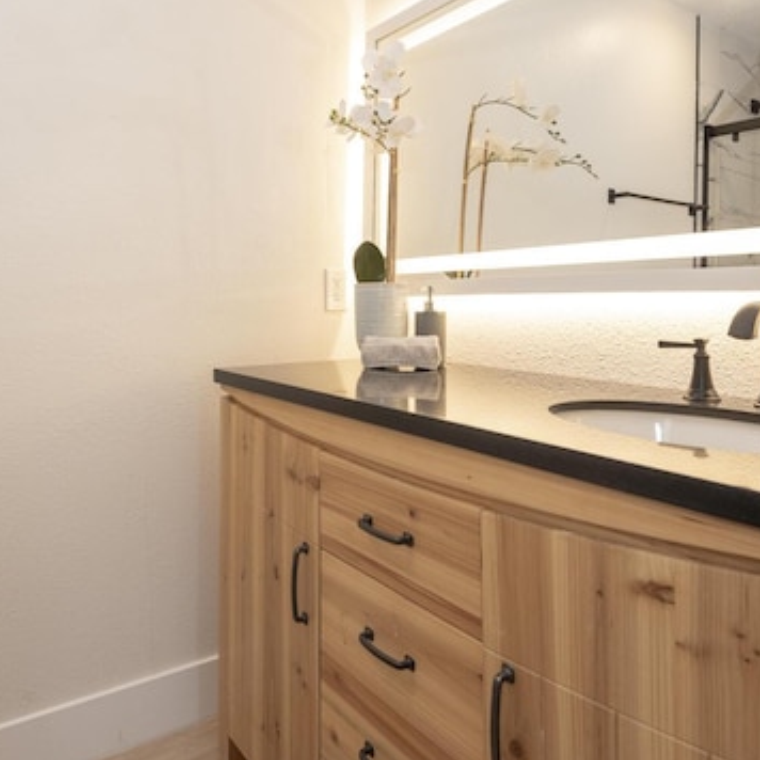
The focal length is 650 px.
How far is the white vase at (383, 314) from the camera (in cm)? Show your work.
Edges: (359, 282), (359, 348)
Actual span ≈ 16.0 cm
Span in pixels = 348 − 282 = 66 px
Distance = focal length × actual span ÷ span in pixels = 650 × 16.0 ÷ 66 = 157.6 cm
